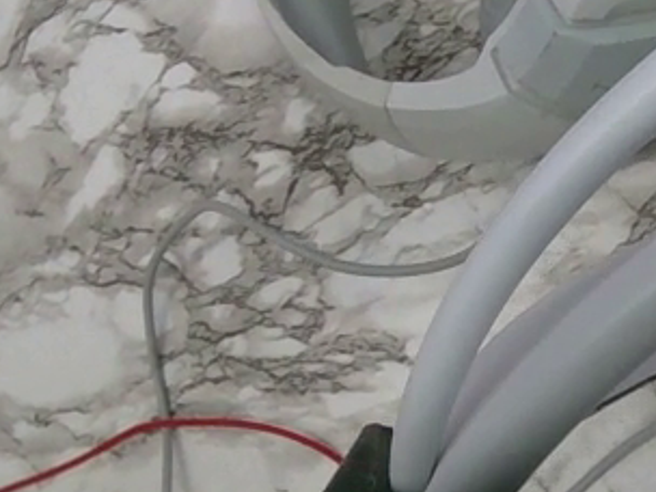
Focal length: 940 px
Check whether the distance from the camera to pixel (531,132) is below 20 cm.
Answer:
no
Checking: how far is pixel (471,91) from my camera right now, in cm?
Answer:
about 28.1 cm
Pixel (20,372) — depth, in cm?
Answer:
about 45.5 cm
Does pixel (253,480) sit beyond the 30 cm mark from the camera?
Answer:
yes
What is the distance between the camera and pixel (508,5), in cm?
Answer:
about 27.1 cm
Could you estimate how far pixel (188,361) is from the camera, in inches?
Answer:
about 16.2 in
